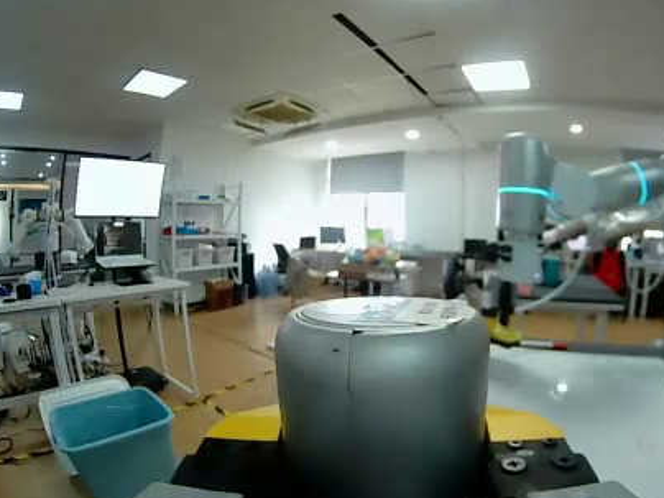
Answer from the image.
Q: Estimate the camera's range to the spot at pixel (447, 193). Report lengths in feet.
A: Approximately 15.5 feet
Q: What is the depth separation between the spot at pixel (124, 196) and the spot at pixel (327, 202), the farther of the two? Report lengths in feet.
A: Approximately 12.7 feet
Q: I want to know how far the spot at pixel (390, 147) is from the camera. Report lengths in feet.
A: Approximately 16.5 feet
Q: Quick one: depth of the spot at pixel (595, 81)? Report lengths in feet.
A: Approximately 7.9 feet
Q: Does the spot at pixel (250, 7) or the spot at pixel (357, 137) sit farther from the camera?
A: The spot at pixel (357, 137)
